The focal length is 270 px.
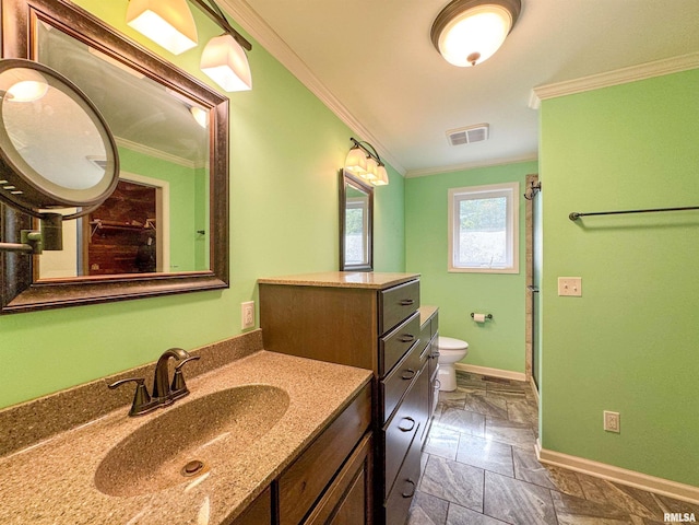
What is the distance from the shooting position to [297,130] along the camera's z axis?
1529mm

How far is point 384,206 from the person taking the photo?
278cm

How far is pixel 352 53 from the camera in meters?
1.42

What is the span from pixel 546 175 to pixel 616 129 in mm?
402

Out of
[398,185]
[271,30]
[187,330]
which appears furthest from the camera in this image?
[398,185]

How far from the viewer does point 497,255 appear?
122 inches

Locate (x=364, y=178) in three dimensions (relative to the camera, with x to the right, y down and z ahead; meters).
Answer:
(0.12, -0.66, 2.16)

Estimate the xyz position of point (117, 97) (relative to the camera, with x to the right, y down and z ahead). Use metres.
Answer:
(-0.68, -0.49, 0.80)

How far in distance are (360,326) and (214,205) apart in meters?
0.75

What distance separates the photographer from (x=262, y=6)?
3.80ft

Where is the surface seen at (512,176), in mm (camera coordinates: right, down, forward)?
(1780, -934, 2959)

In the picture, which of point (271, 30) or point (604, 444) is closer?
point (271, 30)

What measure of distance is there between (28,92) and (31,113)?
0.04 m

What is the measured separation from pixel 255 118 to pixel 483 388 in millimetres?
3065

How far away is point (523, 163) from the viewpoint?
9.57 ft

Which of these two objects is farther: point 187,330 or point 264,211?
point 264,211

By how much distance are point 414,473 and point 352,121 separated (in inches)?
91.3

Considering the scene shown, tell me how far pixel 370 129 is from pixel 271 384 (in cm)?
212

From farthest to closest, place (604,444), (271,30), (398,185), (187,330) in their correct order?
(398,185) → (604,444) → (271,30) → (187,330)

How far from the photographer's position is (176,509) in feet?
1.46

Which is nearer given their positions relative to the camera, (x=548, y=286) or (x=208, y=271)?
(x=208, y=271)

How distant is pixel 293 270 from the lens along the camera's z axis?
1.50m

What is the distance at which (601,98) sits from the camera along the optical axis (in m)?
1.63
